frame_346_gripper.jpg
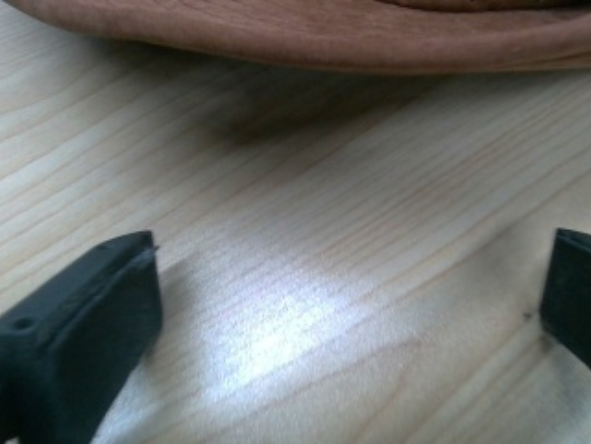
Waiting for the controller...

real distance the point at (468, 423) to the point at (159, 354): 76 mm.
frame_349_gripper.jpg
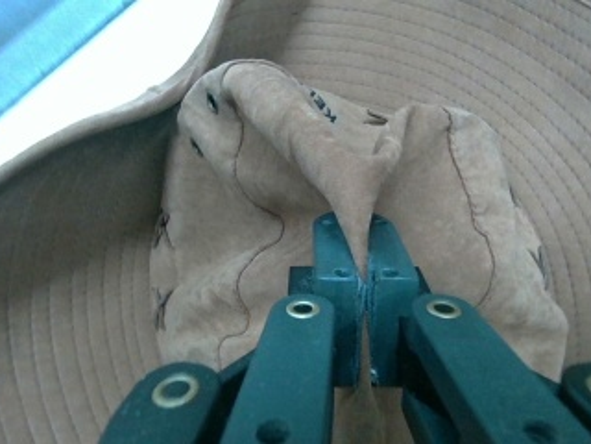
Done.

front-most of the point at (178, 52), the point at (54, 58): The point at (178, 52).
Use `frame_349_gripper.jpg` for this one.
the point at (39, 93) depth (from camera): 372 mm.
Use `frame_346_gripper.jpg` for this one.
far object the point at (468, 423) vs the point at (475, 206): The point at (475, 206).
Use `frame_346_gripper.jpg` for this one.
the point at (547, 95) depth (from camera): 129 mm.
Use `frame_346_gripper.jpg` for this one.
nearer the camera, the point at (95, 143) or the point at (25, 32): The point at (95, 143).
